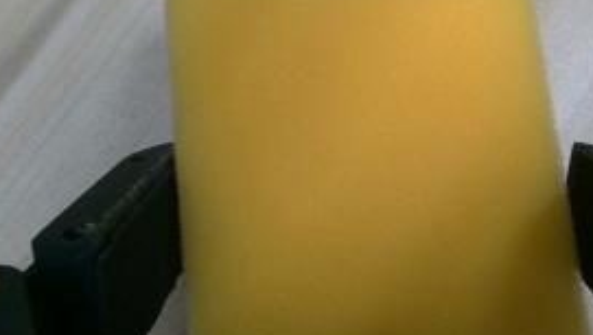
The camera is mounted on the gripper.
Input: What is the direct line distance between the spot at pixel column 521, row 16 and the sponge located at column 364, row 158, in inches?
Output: about 1.9in
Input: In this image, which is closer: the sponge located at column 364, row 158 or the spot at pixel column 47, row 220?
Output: the sponge located at column 364, row 158
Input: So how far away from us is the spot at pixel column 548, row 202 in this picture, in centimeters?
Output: about 7.7cm
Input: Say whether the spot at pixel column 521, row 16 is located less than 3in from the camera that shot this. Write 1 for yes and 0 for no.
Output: 0
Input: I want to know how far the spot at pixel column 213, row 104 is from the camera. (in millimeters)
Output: about 79mm
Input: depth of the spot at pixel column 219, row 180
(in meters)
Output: about 0.078m
